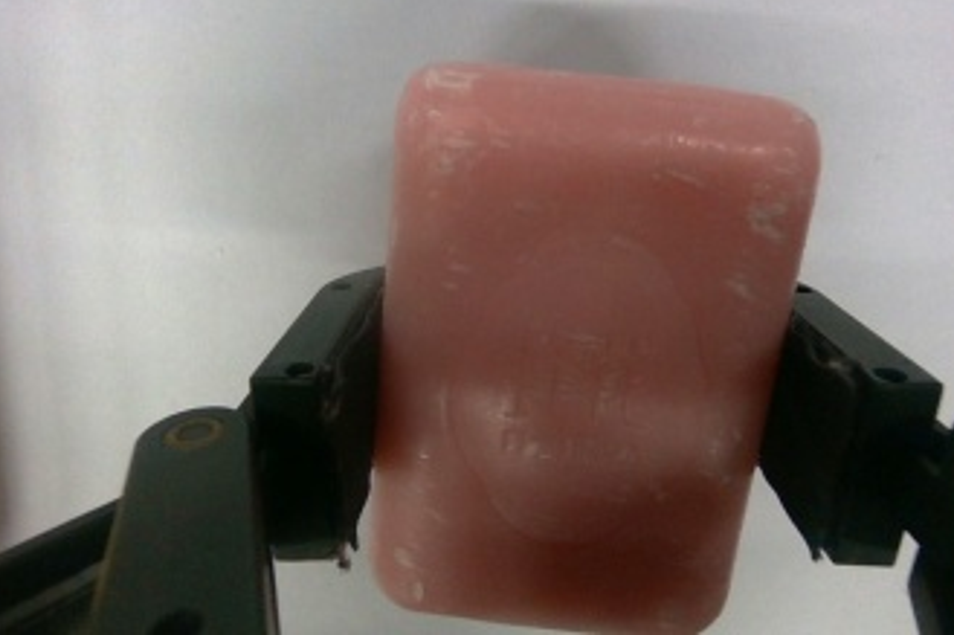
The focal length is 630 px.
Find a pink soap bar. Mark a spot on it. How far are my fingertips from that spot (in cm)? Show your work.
Where the fingertips would meet: pixel (547, 323), depth ≈ 11.2 cm
Pink soap bar: pixel (604, 207), depth ≈ 6.7 cm
Forward = object depth - fingertip depth = 6.7 - 11.2 = -4.5 cm
Right of the fingertips ≈ 0.3 cm
Down from the fingertips ≈ -1.5 cm
Total distance = √(forward² + right² + down²) = √((-4.5)² + 0.3² + (-1.5)²) = 4.8 cm
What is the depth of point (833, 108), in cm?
12.1
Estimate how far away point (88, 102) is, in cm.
11.2
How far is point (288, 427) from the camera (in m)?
0.06
